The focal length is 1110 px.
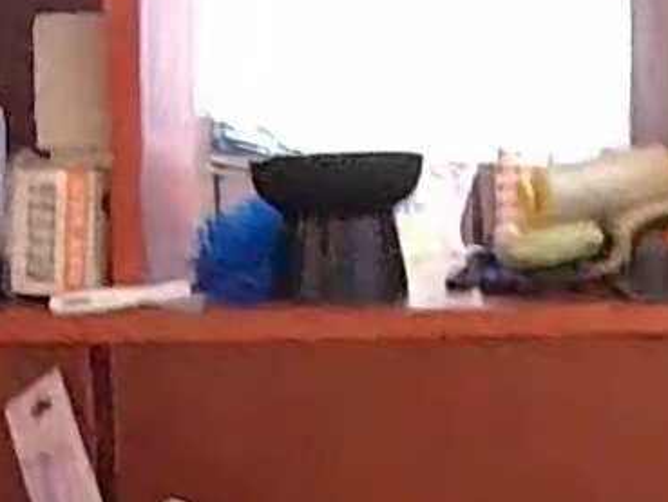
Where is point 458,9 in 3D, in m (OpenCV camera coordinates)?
(0.134, -0.258, 1.183)

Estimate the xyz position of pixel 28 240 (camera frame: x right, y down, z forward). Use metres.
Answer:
(-0.232, -0.008, 0.833)

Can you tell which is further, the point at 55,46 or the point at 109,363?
the point at 55,46

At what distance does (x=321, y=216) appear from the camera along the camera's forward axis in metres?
0.86

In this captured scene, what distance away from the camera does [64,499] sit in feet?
2.46

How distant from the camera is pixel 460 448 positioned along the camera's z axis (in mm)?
856

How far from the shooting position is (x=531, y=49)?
3.935 ft

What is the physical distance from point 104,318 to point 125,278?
0.160 ft

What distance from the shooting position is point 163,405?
2.672 feet

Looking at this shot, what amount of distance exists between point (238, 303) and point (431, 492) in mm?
203

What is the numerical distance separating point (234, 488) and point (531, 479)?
0.22m

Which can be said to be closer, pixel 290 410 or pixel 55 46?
pixel 290 410

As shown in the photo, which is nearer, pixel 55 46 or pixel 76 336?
pixel 76 336

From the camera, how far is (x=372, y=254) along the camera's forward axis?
0.86m

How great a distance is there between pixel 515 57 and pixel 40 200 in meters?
0.59

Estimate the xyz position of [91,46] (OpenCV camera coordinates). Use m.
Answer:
(-0.206, -0.174, 0.925)

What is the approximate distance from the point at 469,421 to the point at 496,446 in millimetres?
28

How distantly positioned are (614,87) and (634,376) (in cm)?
45.6

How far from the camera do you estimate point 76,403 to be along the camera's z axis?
0.79 m

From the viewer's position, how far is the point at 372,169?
0.86m

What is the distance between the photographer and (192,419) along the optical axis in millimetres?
821
